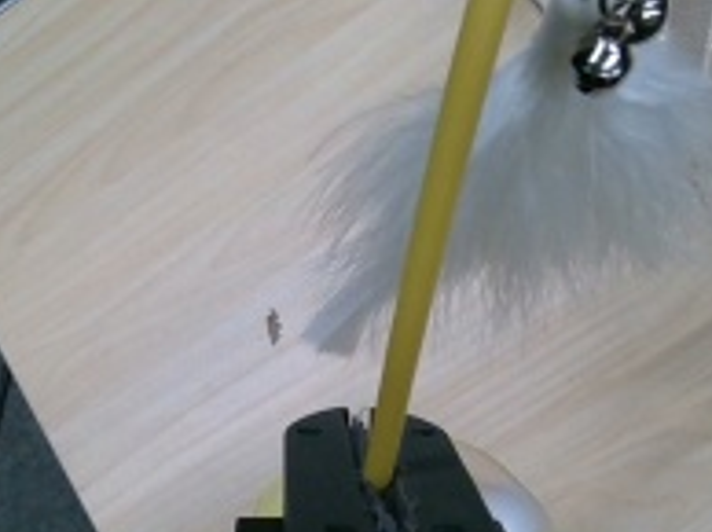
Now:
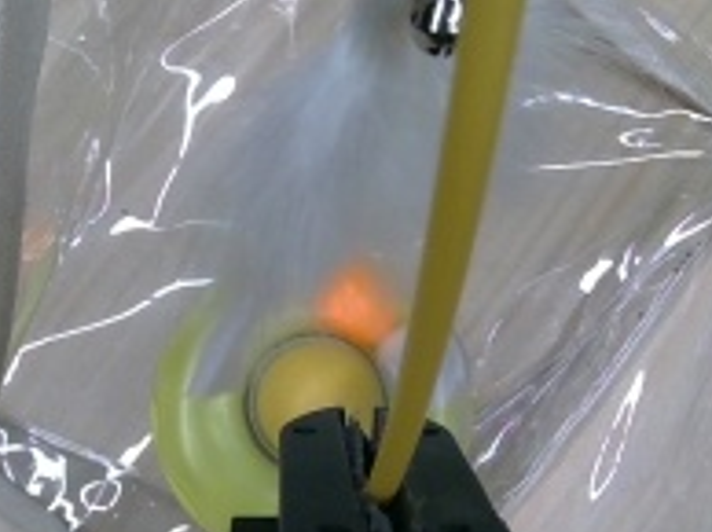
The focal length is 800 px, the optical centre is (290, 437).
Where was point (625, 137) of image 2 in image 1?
out of view
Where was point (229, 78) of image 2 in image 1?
out of view
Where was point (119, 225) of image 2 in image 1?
out of view
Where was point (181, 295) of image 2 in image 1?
out of view
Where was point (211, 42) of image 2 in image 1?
out of view
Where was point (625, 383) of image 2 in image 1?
out of view
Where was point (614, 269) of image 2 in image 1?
out of view
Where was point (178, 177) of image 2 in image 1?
out of view
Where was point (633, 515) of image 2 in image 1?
out of view
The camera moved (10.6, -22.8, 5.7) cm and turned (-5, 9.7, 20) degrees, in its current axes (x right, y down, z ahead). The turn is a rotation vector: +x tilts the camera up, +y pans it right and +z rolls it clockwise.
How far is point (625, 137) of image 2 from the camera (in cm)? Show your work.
In image 1: out of view, so can't triangulate
Depth by eye ≈ 25.9 cm
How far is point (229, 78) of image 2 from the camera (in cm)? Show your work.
In image 1: out of view, so can't triangulate
Depth by eye ≈ 26.6 cm
